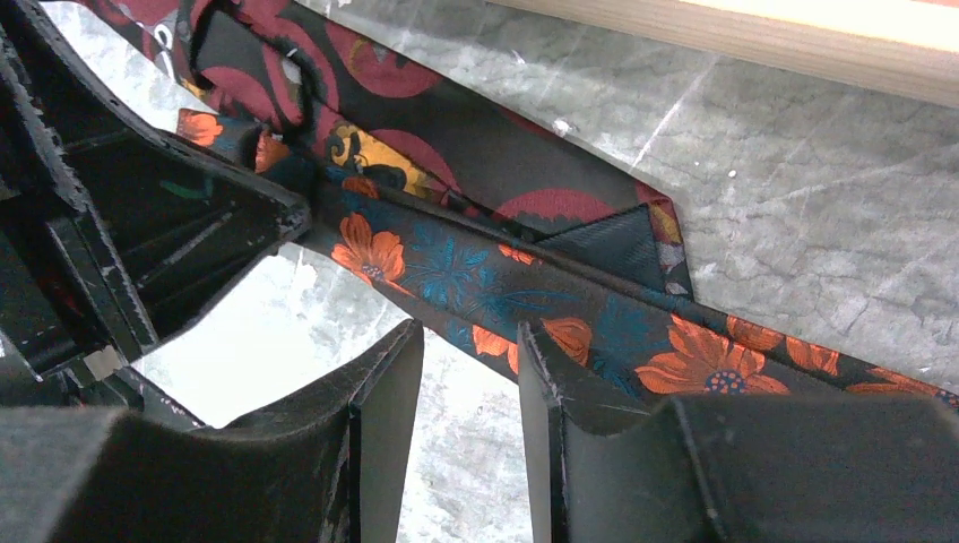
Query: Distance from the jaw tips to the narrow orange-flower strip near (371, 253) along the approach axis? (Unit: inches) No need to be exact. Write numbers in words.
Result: two inches
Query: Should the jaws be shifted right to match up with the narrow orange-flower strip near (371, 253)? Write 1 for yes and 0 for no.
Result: 0
